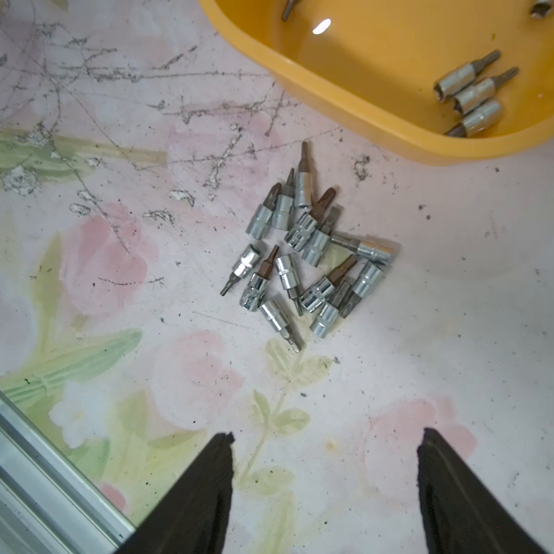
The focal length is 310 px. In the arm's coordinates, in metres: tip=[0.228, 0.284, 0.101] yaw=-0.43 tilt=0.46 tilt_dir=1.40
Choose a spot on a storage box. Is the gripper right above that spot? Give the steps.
Storage box: pixel (410, 139)
Going straight down, the gripper lands at: (342, 360)
Gap right in the picture ≈ 0.027 m
Gap up in the picture ≈ 0.093 m
Picture right, in the arm's axes = (cos(yaw), sin(yaw)) = (cos(-0.43), sin(-0.43)) = (0.909, -0.417)
Picture up, in the arm's axes = (-sin(yaw), cos(yaw)) = (0.417, 0.909)
Move = gap right * picture right + gap up * picture up = 0.027 * (0.909, -0.417) + 0.093 * (0.417, 0.909) = (0.063, 0.073) m
New position = tip + move = (0.228, 0.284) + (0.063, 0.073) = (0.291, 0.357) m
Length of the move = sqrt(0.063^2 + 0.073^2) = 0.096 m
Lined up (within 0.02 m)? 0.096 >= 0.02, so no
